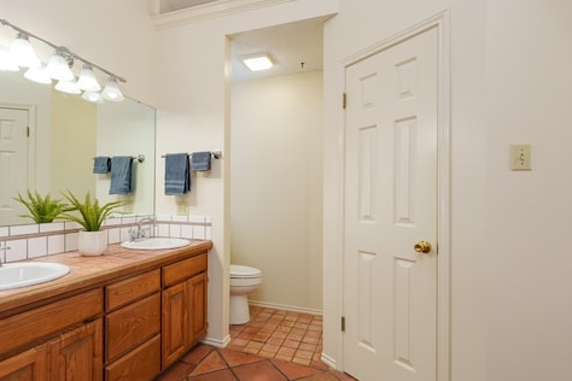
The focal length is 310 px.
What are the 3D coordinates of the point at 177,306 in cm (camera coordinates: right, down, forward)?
(-70, 74, 190)

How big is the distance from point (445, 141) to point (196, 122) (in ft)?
5.49

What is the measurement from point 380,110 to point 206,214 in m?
1.38

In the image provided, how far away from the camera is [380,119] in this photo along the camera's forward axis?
186 centimetres

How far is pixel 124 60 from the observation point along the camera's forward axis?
2.15 meters

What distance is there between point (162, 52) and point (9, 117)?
1.35 metres

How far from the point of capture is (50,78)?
159 centimetres

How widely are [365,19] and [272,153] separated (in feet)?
5.13

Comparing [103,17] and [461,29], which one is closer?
[461,29]

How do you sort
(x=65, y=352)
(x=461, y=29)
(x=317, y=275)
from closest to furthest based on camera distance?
1. (x=65, y=352)
2. (x=461, y=29)
3. (x=317, y=275)

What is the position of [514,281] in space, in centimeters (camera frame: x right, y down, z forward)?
(93, 38, 141)

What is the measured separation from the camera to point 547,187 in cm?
138

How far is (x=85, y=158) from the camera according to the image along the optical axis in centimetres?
185

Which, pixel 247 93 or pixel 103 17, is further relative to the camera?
pixel 247 93

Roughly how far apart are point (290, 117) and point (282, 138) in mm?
215

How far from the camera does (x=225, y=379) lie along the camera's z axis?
1.87 m

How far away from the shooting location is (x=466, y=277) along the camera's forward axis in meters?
1.50

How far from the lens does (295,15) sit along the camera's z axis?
2.19m

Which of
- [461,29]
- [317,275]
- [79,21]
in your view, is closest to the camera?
[461,29]

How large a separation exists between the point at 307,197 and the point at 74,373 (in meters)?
2.32

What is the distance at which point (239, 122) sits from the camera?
3323mm

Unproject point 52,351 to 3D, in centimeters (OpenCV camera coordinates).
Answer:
(-90, 62, 109)
